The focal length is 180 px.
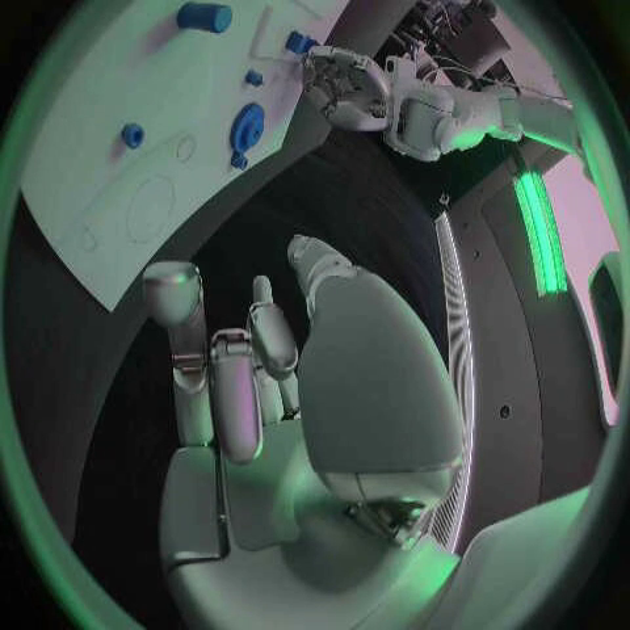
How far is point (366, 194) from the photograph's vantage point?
1290mm

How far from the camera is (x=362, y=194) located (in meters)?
1.256

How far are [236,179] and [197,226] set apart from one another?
3.91 inches

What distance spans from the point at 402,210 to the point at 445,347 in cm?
115.6

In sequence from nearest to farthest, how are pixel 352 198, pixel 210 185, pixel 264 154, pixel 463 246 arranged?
pixel 210 185 → pixel 264 154 → pixel 352 198 → pixel 463 246

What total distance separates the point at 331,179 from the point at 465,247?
172.3 cm

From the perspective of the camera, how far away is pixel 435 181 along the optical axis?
6.240 feet

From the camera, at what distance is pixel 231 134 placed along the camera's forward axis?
0.172 m

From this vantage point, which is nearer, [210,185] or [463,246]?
[210,185]

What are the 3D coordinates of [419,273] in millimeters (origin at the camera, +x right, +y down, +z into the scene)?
(956, -283, 1357)

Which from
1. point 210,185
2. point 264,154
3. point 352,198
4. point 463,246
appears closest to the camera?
point 210,185

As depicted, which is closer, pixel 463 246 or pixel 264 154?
pixel 264 154

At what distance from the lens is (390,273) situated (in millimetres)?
1122

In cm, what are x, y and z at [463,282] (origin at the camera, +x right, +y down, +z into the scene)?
(159.3, -26.0, 140.8)

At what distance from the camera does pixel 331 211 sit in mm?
1005

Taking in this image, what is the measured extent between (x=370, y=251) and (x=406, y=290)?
1.200ft

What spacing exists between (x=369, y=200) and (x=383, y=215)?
163 mm

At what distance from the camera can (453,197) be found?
6.203 feet

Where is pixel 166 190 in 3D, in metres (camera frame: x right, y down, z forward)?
(-0.153, -0.106, 0.136)

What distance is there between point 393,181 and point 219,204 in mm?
2157

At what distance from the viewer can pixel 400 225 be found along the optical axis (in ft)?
4.733

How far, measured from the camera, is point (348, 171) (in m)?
1.275

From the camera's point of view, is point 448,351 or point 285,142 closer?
point 285,142
